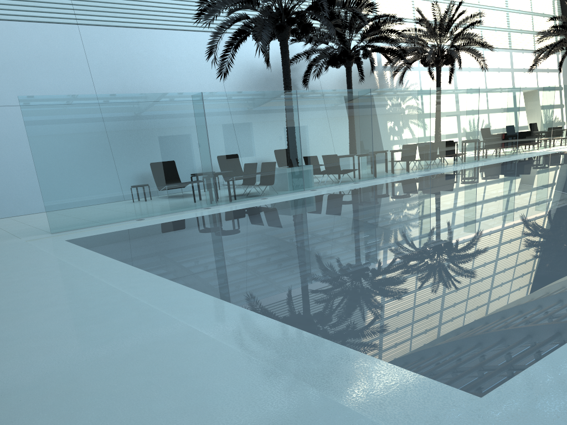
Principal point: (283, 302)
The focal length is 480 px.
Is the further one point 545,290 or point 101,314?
point 101,314

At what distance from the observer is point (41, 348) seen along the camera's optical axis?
11.9 feet

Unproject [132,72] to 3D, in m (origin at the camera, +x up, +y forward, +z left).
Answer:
(8.00, 16.82, 5.26)

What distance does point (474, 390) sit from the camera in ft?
8.34

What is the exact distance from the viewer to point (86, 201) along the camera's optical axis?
1025cm

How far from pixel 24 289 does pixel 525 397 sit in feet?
17.1

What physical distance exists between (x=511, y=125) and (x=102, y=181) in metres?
16.3

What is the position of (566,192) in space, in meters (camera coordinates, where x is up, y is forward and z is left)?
(2.03, 8.94, -5.24)

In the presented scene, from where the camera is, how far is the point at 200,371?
299cm

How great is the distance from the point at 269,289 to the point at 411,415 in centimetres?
260

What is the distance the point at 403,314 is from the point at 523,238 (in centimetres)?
294

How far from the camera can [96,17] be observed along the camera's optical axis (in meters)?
16.2

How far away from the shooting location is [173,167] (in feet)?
36.9

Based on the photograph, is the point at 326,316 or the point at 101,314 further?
the point at 101,314

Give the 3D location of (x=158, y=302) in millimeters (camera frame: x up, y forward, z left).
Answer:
(-1, 4578, 1189)

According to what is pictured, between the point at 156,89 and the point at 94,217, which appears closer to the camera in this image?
the point at 94,217

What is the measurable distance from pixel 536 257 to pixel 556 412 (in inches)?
122

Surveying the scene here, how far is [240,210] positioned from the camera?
36.8 ft

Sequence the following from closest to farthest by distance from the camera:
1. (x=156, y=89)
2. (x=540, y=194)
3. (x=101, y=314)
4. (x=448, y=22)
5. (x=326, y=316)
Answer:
(x=326, y=316)
(x=101, y=314)
(x=540, y=194)
(x=156, y=89)
(x=448, y=22)

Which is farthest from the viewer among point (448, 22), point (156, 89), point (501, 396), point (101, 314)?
point (448, 22)

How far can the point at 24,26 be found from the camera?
15.0 metres

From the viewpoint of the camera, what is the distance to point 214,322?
3.90 meters

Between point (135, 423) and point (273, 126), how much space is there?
37.6 ft
